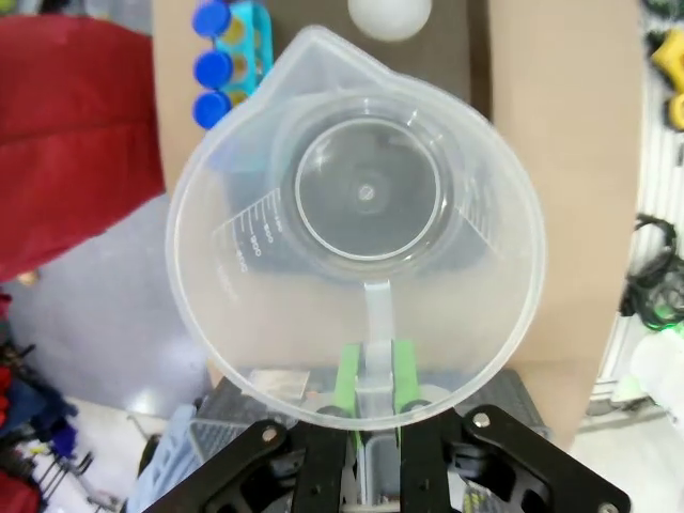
I need to know: is pixel [524, 151] nearer the camera than pixel [31, 278] is? (Y/N) Y
Out of pixel [648, 382] and pixel [43, 312], which one is the farther away? Reply in plain English. Pixel [43, 312] sits farther back.
What's the z-distance of pixel [632, 249] from the camera (centimetres)? Roughly is fine. Reply in plain English. It's 55cm away.
ok so pixel [91, 179] and pixel [77, 455], which one is further away from the camera in this shot
Reply in plain English. I think pixel [77, 455].
How far is pixel [91, 179] from pixel [77, 455] (centimetres)? Roughly is fine. Reply in plain English. About 309cm.
